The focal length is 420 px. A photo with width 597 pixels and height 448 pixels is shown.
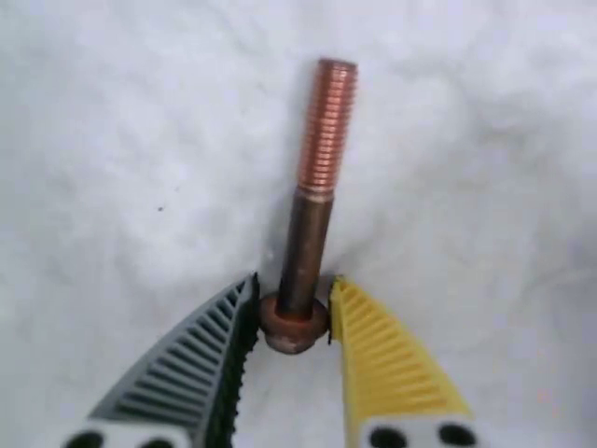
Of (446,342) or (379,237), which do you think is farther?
(446,342)

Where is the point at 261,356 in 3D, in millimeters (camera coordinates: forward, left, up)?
(139, 12, -43)

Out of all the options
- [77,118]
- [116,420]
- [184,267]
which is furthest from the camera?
[184,267]

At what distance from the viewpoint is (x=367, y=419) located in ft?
0.248

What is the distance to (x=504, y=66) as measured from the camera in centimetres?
9.5

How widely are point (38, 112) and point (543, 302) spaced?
14.9cm

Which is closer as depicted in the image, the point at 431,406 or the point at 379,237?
the point at 431,406

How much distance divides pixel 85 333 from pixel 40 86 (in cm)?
7.5

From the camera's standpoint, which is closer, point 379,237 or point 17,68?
point 17,68

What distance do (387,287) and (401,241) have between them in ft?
0.055

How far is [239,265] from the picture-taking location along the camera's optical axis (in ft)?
0.396

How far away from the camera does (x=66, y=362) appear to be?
5.42 inches

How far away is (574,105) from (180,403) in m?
0.110

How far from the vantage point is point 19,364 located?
0.451 ft

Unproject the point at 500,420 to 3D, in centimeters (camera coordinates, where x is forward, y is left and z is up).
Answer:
(16.2, -7.7, -7.5)

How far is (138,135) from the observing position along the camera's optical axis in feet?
0.328

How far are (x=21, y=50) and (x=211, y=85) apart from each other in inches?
1.58

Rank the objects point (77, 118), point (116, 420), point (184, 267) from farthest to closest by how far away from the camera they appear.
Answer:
point (184, 267) → point (77, 118) → point (116, 420)

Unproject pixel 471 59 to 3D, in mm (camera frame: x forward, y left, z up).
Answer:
(94, -38, 37)

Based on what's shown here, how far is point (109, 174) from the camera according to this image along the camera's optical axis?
0.105 meters

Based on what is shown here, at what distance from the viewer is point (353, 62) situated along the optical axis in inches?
3.67

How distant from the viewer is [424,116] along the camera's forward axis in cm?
10.0
